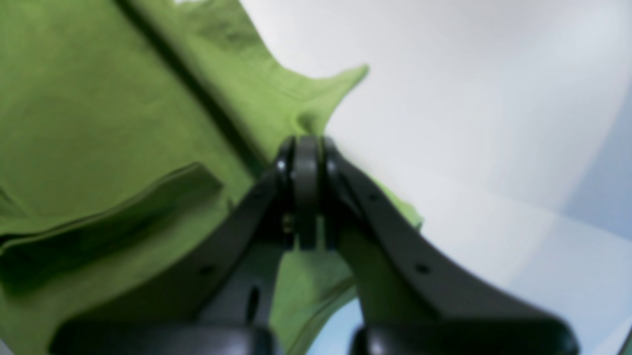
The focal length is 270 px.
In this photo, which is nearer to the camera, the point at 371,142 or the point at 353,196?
the point at 353,196

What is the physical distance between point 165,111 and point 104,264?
0.095 metres

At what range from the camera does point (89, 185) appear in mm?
157

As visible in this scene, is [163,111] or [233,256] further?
[163,111]

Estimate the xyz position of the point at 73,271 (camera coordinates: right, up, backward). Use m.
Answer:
(-0.139, -0.054, -0.152)

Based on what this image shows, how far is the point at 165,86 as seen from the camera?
167mm

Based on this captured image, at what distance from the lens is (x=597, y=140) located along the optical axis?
212 millimetres

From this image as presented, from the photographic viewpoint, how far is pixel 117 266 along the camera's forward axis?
0.497 ft

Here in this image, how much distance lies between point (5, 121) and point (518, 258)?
1.145ft

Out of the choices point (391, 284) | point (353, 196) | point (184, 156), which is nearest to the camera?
point (391, 284)

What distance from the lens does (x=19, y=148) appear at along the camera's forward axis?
0.520 feet

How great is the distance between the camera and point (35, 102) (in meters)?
0.163

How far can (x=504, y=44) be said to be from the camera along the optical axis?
210 mm

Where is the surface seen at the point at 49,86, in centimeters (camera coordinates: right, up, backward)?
(-16.6, 5.7, -16.6)

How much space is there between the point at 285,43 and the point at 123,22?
0.356 feet

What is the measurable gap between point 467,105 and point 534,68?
0.222 feet

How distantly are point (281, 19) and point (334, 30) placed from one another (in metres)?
0.038

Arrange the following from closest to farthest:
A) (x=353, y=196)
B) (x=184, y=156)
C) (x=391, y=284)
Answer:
(x=391, y=284)
(x=353, y=196)
(x=184, y=156)

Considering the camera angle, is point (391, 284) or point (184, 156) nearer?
point (391, 284)

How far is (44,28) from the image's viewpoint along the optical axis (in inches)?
6.99

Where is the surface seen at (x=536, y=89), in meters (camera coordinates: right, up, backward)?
(0.172, 0.069, -0.209)

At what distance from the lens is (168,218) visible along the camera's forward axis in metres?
0.155

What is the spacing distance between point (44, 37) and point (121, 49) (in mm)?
57
